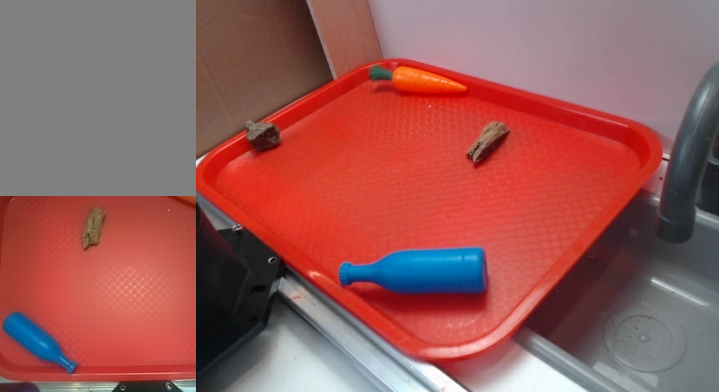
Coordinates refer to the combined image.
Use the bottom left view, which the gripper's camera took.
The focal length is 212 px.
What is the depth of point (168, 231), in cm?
30.7
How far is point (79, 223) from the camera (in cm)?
30.6
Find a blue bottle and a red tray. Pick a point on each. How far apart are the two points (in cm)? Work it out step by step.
Blue bottle: pixel (36, 340), depth: about 27.2 cm
Red tray: pixel (126, 369), depth: about 28.3 cm
Difference in the image plane: about 12.4 cm
Depth difference = 28.3 - 27.2 = 1.1 cm
Total distance = sqrt(difference in the image plane^2 + depth difference^2) = sqrt(12.4^2 + 1.1^2) = 12.4 cm
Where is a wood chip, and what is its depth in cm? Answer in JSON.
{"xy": [93, 227], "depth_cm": 29.4}
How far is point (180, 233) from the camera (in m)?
0.308
